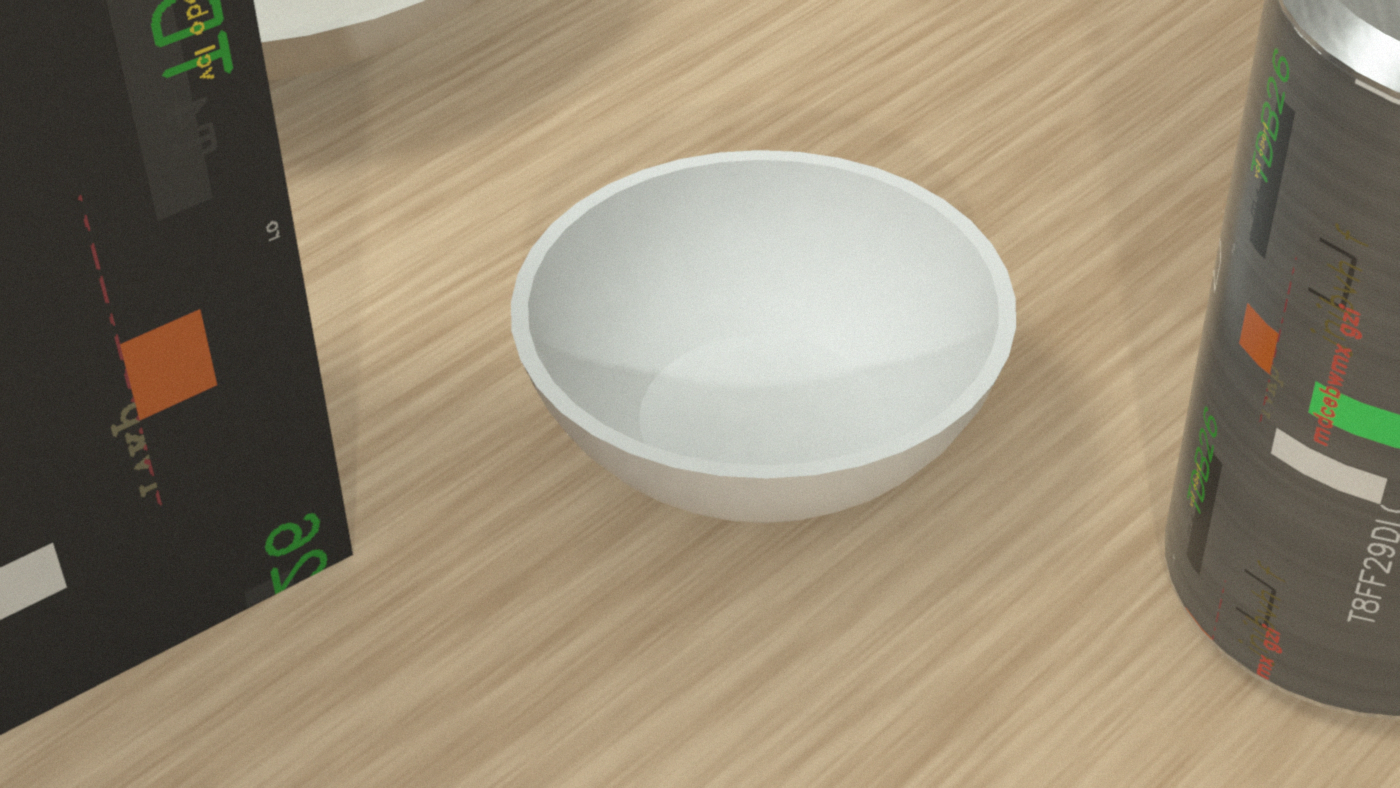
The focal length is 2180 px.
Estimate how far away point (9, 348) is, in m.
0.310
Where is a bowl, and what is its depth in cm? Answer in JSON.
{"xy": [763, 331], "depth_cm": 41.5}
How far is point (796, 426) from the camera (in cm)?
39.6
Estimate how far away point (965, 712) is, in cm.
35.2
